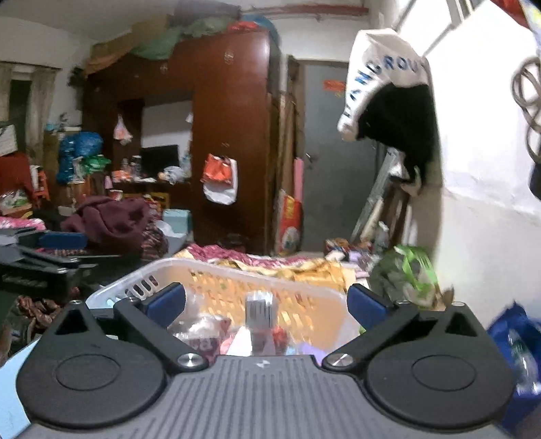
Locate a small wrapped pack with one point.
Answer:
(258, 309)

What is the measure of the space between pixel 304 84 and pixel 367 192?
131.4 cm

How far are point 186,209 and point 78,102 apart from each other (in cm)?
256.1

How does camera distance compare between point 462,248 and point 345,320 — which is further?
point 462,248

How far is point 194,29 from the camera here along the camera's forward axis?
6.880 ft

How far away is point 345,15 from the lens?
7.101 feet

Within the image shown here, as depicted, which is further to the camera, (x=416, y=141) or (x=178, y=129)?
(x=178, y=129)

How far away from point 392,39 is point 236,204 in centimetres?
195.3

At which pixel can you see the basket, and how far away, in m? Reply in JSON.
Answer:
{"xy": [208, 273], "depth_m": 0.360}

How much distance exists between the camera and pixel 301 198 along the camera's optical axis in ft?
8.710

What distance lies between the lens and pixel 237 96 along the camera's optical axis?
2217 millimetres

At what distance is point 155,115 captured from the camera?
291.2 cm

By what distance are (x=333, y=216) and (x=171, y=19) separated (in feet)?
9.881

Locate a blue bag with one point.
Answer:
[519, 341]

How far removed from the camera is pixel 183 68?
2.241 metres

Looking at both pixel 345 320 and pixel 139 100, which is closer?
pixel 345 320

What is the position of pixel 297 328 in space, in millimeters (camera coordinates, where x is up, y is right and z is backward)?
(-145, 37, -317)

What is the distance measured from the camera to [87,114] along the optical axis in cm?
263.0

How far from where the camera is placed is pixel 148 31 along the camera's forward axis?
2190mm

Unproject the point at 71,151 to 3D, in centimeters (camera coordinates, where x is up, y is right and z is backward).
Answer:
(86.8, -246.5, -236.4)
